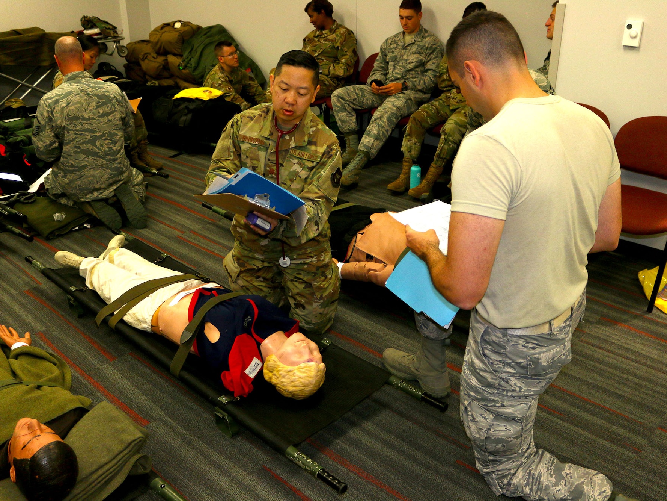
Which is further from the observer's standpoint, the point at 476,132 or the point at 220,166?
the point at 220,166

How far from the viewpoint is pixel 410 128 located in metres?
4.59

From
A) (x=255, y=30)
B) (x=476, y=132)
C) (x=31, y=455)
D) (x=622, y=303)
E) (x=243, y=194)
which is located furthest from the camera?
(x=255, y=30)

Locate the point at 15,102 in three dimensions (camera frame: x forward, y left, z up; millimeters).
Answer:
(5912, 3532, 1645)

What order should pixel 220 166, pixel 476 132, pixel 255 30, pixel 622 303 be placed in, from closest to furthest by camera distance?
pixel 476 132 → pixel 220 166 → pixel 622 303 → pixel 255 30

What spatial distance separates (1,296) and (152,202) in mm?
1547

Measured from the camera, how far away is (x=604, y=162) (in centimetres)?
153

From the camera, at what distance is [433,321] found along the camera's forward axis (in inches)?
83.8

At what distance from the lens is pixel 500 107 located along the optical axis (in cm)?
146

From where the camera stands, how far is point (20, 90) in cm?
653

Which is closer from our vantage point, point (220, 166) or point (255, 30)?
point (220, 166)

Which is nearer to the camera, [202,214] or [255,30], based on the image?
[202,214]

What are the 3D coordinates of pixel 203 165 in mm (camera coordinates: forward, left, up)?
(5384, 1319, 863)

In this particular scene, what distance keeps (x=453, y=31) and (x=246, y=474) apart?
5.66 feet

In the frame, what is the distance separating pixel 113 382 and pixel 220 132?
11.9 ft

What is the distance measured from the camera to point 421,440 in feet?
7.30

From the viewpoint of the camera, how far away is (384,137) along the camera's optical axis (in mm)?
4723

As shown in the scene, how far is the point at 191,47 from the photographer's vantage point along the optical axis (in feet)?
21.3

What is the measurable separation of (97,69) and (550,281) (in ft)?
24.0

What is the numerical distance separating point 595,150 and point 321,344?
1487 mm

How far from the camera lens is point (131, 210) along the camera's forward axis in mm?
4044

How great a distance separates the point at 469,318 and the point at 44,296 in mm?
2511

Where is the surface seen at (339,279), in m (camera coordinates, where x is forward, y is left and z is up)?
(2.88, -0.03, -0.15)
